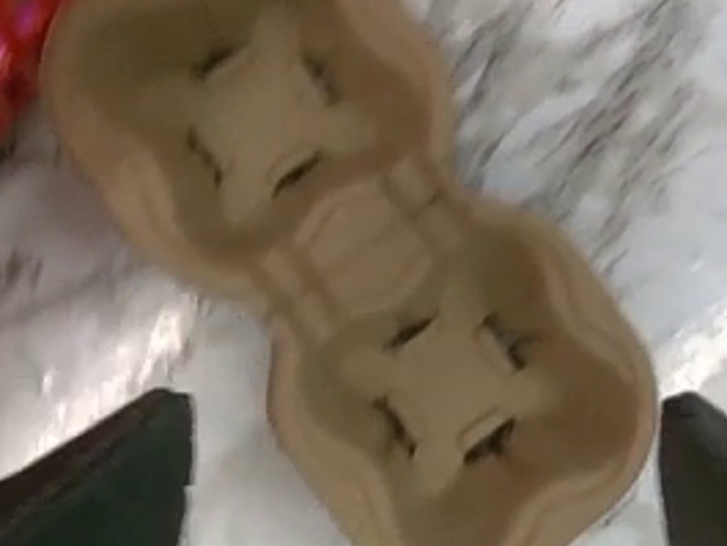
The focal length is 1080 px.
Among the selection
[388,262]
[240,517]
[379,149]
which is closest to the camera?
[388,262]

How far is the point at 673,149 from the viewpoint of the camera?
15.48 inches

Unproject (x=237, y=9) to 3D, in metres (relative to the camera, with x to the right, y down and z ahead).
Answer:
(-0.039, -0.083, 0.342)

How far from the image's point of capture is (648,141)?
1.288ft

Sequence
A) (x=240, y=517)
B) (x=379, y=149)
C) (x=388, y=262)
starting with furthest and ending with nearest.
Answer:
(x=240, y=517) → (x=379, y=149) → (x=388, y=262)

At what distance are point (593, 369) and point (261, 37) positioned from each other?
0.15 meters

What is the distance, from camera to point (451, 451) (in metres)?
0.36

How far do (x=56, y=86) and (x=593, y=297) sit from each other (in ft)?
0.55

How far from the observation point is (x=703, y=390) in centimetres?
39.1

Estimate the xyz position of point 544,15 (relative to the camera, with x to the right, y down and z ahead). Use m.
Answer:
(0.067, -0.095, 0.392)

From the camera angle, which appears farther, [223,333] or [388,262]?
[223,333]

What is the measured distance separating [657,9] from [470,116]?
8.3 centimetres

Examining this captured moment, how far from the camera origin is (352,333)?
33.1 cm

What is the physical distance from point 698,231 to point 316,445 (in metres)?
0.17

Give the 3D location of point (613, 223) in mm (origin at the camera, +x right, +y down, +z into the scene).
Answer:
(93, -18, 391)

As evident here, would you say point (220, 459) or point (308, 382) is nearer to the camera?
point (308, 382)

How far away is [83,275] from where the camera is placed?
1.240 ft

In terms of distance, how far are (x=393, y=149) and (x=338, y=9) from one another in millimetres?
45

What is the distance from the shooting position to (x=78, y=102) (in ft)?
1.02

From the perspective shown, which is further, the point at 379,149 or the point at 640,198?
the point at 640,198

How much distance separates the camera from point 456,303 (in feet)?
1.17

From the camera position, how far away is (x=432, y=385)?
35.8cm

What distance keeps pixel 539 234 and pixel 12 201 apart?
181mm
